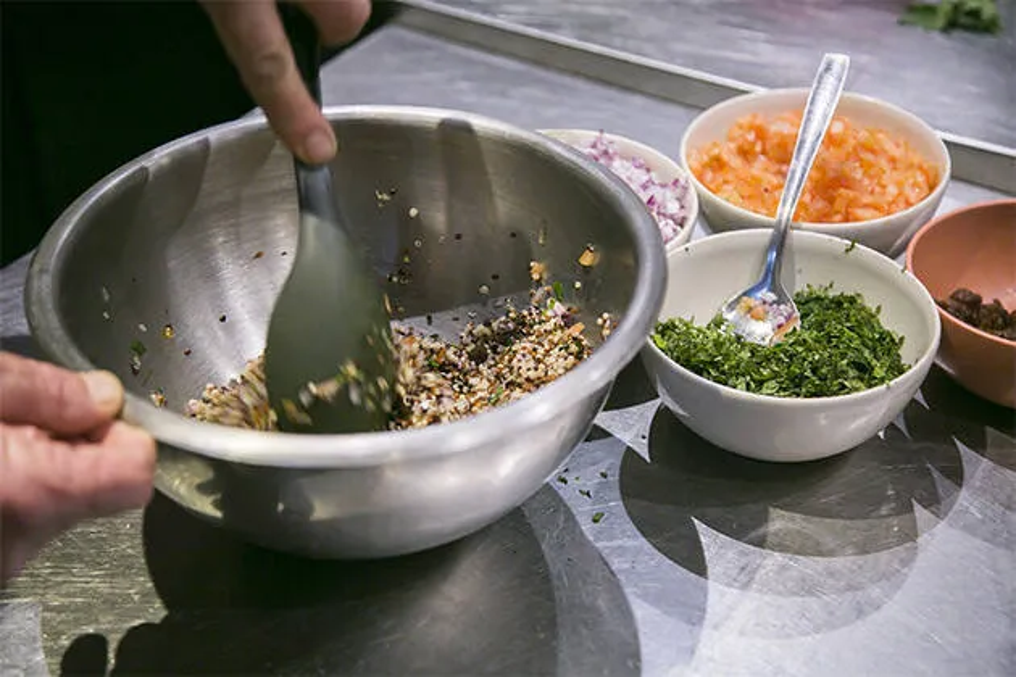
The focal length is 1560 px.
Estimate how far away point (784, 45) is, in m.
1.08
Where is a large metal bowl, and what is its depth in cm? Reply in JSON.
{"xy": [234, 276], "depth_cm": 75.3}
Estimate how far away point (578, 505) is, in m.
0.71
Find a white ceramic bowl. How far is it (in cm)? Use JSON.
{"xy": [773, 413], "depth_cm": 67.8}
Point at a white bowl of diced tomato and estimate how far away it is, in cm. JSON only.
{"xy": [842, 179], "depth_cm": 83.0}
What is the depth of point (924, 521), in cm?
70.2
